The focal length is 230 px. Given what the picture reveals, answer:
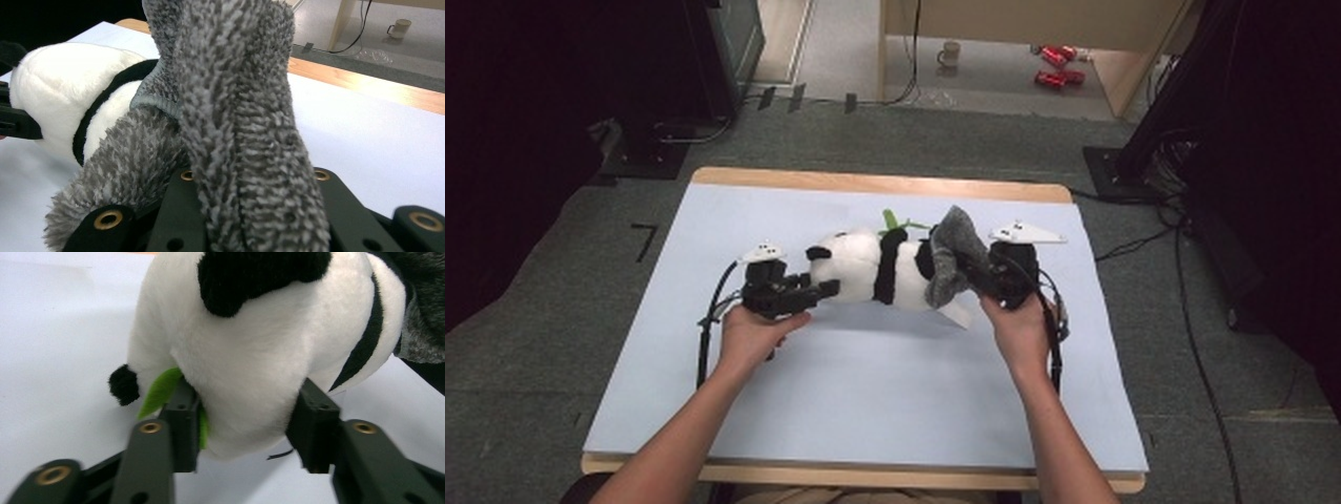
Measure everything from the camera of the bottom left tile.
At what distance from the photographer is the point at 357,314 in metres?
0.104

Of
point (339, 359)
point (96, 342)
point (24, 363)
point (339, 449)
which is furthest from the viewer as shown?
point (96, 342)

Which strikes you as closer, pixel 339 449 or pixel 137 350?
pixel 339 449

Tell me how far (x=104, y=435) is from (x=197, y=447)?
0.092 meters

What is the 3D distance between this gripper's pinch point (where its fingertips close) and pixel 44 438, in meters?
0.118

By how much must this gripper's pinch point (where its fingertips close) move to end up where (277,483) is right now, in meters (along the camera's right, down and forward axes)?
(0.032, 0.075, 0.061)

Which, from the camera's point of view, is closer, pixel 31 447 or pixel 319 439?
pixel 319 439

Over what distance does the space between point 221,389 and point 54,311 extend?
18.5cm

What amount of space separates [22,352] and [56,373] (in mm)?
27

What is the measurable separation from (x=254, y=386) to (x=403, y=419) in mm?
345

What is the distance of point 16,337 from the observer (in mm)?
161

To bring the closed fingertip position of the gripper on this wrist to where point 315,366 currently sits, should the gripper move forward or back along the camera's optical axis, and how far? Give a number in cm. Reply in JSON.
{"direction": "back", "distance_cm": 2.1}

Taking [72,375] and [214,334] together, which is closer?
[214,334]

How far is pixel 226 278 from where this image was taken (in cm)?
7.8

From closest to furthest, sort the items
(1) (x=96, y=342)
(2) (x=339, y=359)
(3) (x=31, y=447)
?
(2) (x=339, y=359) < (3) (x=31, y=447) < (1) (x=96, y=342)

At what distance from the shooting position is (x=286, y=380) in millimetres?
78

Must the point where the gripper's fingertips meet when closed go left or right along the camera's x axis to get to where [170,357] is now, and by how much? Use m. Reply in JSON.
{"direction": "left", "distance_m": 0.033}

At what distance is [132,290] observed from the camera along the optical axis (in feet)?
0.807

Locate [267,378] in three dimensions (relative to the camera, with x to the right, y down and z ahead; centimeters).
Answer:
(1.5, 0.0, 7.7)

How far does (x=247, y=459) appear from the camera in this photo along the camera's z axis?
176 millimetres

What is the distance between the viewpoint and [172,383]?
0.346ft

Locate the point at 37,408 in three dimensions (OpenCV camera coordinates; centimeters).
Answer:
(-11.3, 1.9, 13.8)

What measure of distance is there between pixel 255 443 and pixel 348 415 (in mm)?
221

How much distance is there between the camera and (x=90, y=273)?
0.236m

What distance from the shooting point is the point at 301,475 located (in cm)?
18.6

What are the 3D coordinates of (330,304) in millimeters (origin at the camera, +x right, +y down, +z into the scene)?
(45, -30, 94)

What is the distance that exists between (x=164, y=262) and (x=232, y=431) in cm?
6.7
